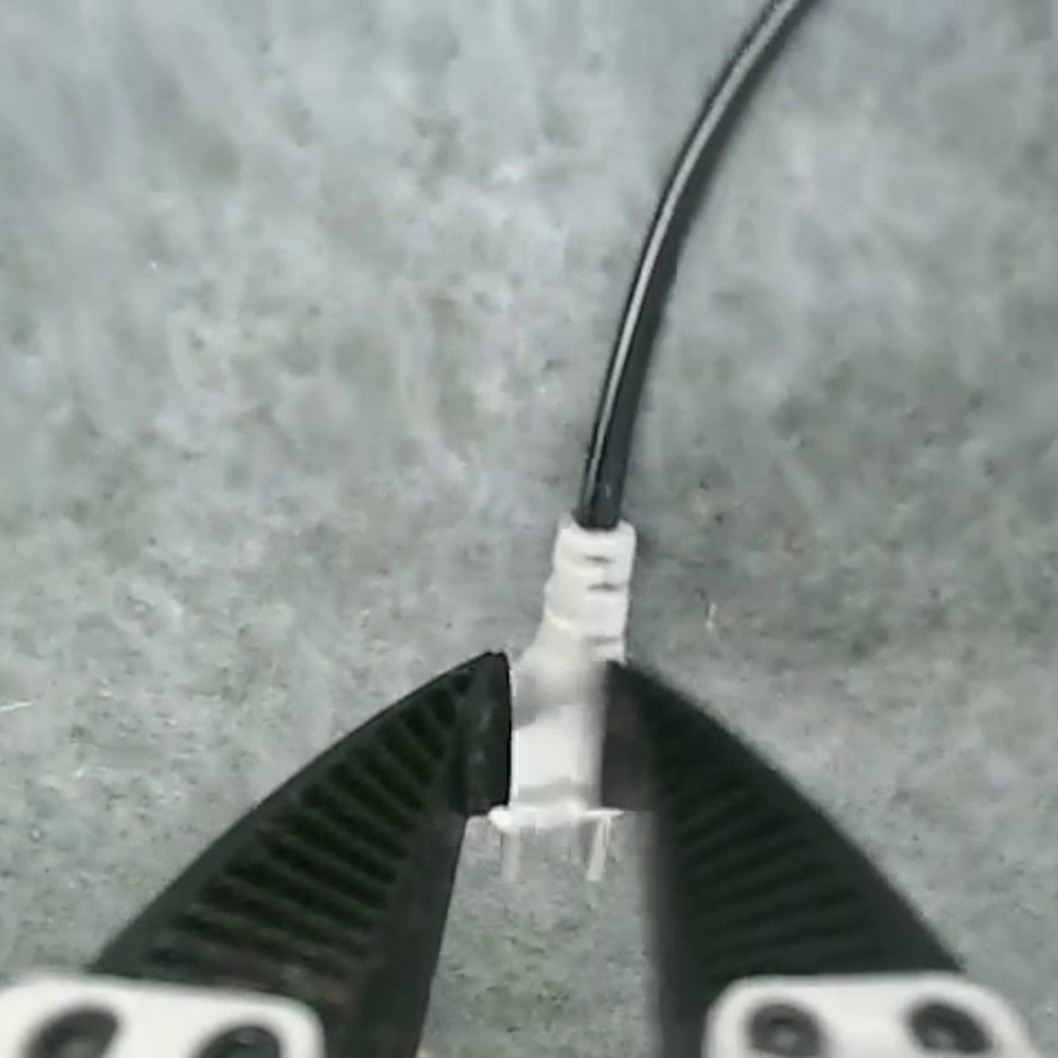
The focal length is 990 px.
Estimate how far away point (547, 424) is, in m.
0.12
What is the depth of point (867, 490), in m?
0.12
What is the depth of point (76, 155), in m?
0.10
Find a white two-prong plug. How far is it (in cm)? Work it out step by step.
Position in the image: (558, 677)
Endpoints: (553, 830), (572, 520)
Size in pixels = √((572 - 553)² + (830 - 520)²) = 311 px
Real size ≈ 4.0 cm
Distance = focal length · real size / size in pixels = 990 · 4.0 / 311 = 12.7 cm
